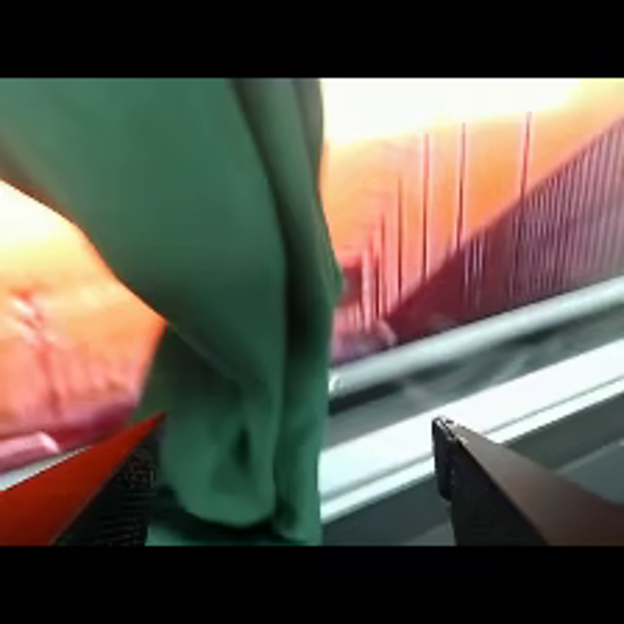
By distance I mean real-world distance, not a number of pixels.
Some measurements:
The spot at pixel <59, 324> and the spot at pixel <34, 383>: distance?
2.6 cm
What's the depth to the spot at pixel <29, 235>?
23.6 cm
how far is the spot at pixel <29, 235> from the spot at pixel <90, 271> in real life
2.6 cm
Give me the depth of the spot at pixel <62, 302>.
25.2 cm
Distance of the spot at pixel <29, 299> from camera < 10 cm? Return a boolean.
false
The spot at pixel <62, 302> and the spot at pixel <29, 299>: distance?
1.2 cm
